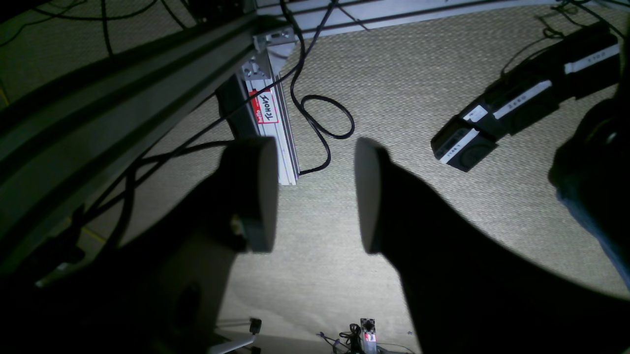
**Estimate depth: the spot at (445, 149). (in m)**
The depth is 0.61 metres.

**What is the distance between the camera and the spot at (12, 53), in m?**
About 0.82 metres.

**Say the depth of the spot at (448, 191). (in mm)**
That's 722 millimetres.

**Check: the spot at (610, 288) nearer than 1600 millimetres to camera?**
yes

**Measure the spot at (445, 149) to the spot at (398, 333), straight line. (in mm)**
Best guess: 1017 millimetres.

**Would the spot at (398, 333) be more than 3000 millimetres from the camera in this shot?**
no

